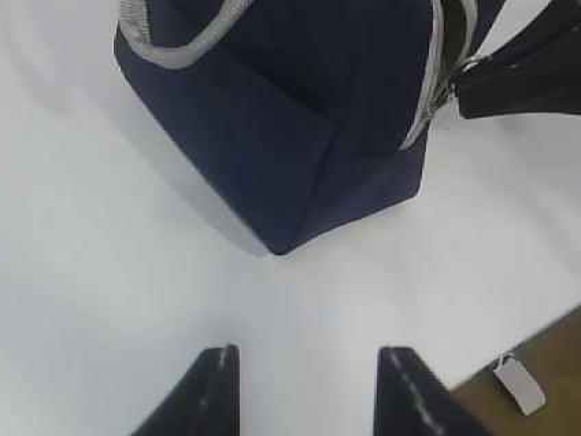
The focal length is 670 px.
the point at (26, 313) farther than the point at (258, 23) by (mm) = 72
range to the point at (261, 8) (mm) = 350
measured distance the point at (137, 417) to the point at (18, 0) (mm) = 394
